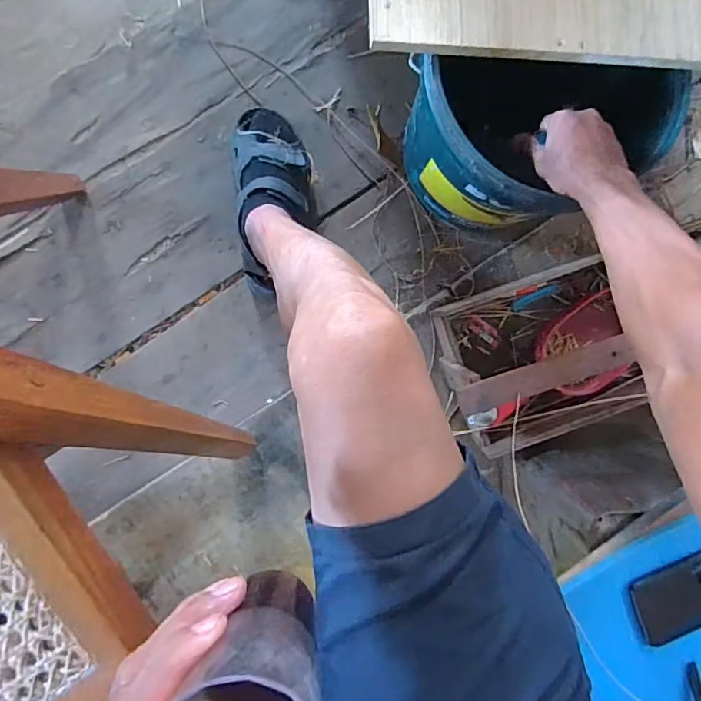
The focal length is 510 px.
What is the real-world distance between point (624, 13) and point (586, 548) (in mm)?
589

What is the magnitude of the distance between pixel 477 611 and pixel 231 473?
1.775 ft

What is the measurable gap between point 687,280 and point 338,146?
61.4cm

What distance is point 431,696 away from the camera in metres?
0.35

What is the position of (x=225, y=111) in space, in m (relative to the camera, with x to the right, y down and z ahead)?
(-0.195, -0.383, 0.794)

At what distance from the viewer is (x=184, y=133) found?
79.0 cm

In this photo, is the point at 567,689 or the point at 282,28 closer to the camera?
the point at 567,689

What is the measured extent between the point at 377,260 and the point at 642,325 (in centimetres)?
52.2

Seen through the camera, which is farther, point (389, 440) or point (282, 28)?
point (282, 28)

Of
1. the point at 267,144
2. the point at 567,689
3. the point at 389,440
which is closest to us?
the point at 389,440

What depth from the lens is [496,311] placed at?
0.80 metres

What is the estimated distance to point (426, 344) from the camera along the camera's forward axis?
831 millimetres

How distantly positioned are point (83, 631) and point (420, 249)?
65.2 cm

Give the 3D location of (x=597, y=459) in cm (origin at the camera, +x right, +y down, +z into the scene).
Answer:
(34.5, 14.8, 69.7)

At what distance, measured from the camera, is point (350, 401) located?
33.2 cm

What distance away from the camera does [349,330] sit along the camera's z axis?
331 millimetres

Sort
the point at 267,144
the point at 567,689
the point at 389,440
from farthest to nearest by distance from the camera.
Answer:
the point at 267,144 → the point at 567,689 → the point at 389,440

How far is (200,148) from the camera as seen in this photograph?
0.80 metres

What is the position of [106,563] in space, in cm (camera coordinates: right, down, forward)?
(-16.6, 14.4, 38.3)

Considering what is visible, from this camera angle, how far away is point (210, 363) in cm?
82.0

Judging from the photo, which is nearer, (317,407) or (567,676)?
(317,407)

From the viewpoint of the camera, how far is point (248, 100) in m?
0.80

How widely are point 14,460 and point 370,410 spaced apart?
0.24 meters
